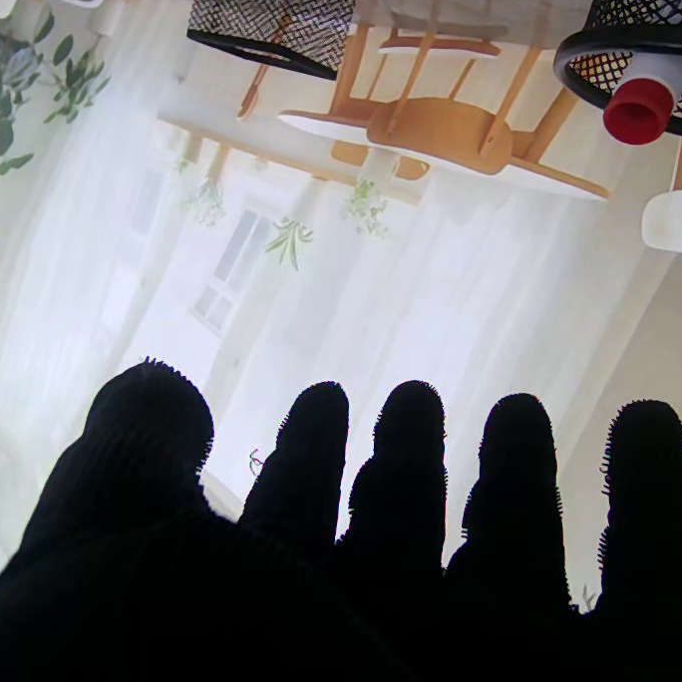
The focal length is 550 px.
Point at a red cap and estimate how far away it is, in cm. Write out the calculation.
Pixel: (642, 102)
Endpoints: (611, 97), (666, 125)
Size in pixels = sqrt((666 - 611)**2 + (125 - 97)**2) = 62 px
Real size ~ 1.4 cm
Distance = focal length * real size / size in pixels = 550 * 1.4 / 62 = 12.4 cm
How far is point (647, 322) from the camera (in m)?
0.405
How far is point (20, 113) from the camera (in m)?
1.007
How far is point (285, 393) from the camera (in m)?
0.574
